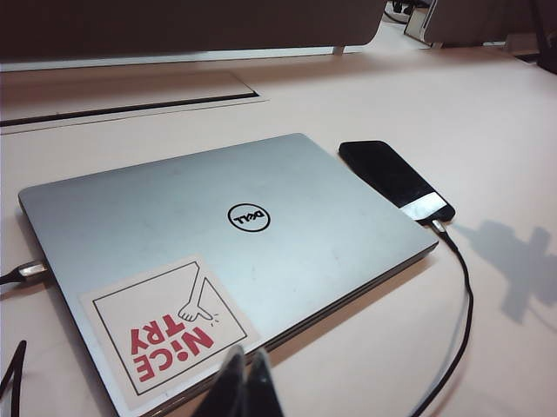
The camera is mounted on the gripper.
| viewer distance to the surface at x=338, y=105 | 0.667 metres |
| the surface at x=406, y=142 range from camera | 0.611 metres |
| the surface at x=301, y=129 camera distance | 0.574 metres |
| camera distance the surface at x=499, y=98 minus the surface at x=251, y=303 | 0.580 metres |
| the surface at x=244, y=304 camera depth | 0.294 metres |
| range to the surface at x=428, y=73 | 0.913 metres |
